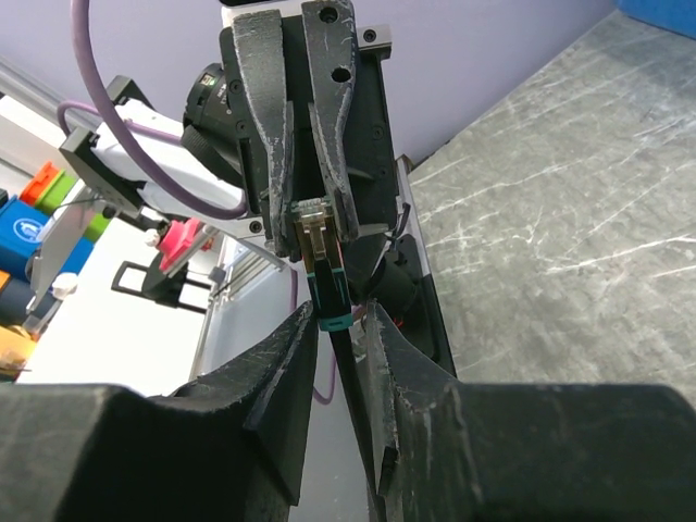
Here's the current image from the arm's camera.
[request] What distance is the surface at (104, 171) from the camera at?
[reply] about 40.4 cm
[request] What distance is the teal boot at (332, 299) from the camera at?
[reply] about 13.0 cm
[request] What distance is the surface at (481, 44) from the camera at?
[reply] about 59.8 cm
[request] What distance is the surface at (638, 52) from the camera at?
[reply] about 46.7 cm
